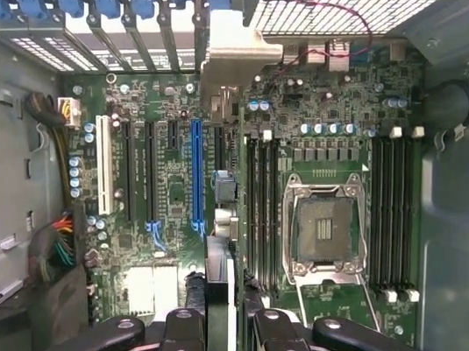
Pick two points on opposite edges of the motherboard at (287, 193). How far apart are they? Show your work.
Physical size ≈ 31.6 cm
Edges: (72, 190), (419, 195)
Size in the image = √((419 − 72)² + (195 − 190)²) = 347 px
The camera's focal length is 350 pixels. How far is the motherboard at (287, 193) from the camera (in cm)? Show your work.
Depth = focal length × physical size / size in the image = 350 × 31.6 / 347 = 31.9 cm
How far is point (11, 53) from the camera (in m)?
0.23
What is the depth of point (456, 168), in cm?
27.8
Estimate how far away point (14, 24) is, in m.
0.20
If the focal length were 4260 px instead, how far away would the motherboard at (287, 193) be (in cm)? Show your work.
Depth = focal length × physical size / size in the image = 4260 × 31.6 / 347 = 387.9 cm
